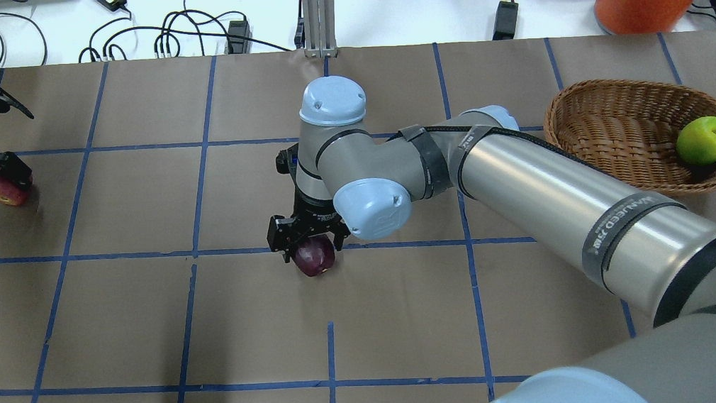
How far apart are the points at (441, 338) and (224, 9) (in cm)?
99.0
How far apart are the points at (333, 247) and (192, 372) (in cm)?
31.0
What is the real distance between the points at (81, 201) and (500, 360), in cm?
80.8
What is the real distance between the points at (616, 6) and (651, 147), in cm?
40.8
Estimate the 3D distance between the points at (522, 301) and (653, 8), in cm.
73.9
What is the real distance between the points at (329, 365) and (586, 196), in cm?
50.8
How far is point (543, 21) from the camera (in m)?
1.183
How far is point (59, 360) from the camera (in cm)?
83.0
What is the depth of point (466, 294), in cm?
83.4
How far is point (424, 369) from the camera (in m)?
0.787
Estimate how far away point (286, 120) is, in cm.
100.5
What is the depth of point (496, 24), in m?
1.169
